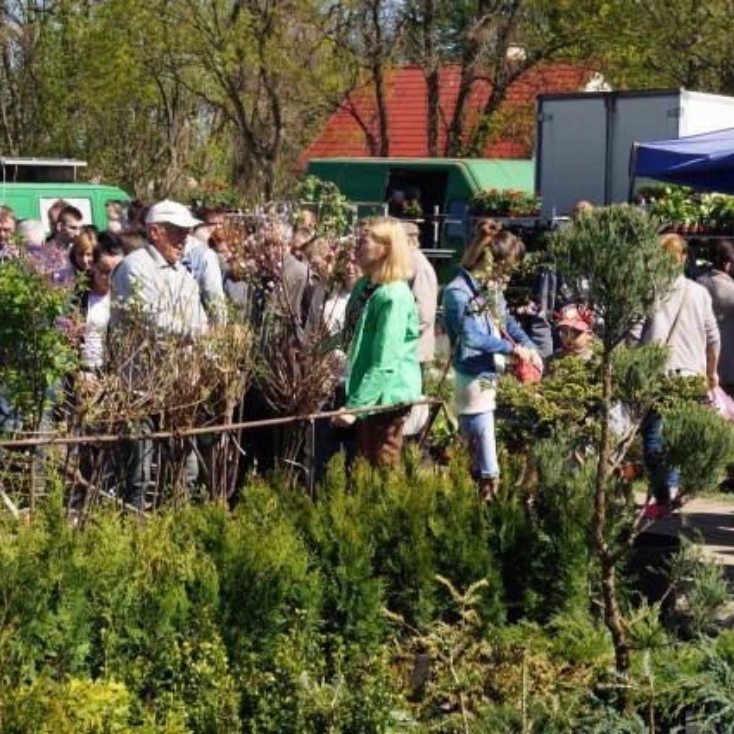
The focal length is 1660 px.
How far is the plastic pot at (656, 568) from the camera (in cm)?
682.4
